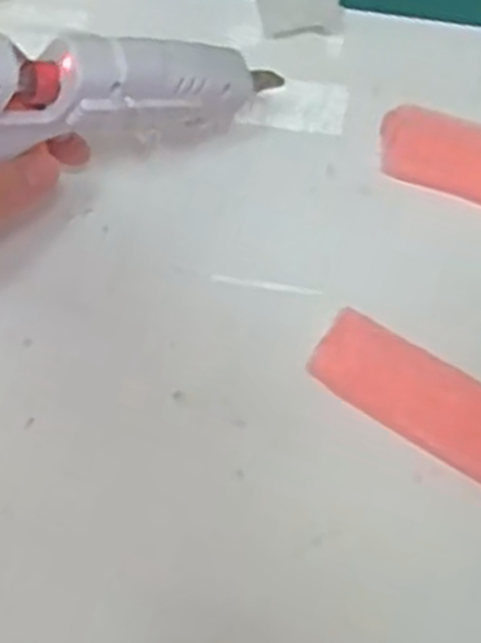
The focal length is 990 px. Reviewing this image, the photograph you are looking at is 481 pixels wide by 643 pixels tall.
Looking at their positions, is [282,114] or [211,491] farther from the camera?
[282,114]

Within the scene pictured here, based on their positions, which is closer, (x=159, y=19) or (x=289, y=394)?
(x=289, y=394)

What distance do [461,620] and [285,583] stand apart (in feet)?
0.20

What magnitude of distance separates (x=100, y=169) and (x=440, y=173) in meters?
0.14

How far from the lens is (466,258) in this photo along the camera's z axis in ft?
1.29

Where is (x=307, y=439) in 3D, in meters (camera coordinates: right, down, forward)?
(0.024, 0.042, 0.368)

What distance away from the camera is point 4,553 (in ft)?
1.15

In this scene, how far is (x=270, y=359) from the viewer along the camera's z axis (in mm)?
375

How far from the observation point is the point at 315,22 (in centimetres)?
40.9

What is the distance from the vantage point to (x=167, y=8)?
417mm

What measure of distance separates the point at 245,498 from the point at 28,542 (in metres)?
0.08

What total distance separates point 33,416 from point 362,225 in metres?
0.15

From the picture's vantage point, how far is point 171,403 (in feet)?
1.21

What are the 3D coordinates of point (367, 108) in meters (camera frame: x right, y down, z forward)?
(0.053, -0.088, 0.411)

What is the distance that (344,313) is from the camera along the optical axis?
0.38 m

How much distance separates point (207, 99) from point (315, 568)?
16.8 cm

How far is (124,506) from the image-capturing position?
361 millimetres

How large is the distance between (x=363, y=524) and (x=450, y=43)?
0.664 ft

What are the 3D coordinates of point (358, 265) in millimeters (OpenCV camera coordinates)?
(45, -22, 389)

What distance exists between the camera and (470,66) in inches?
16.46
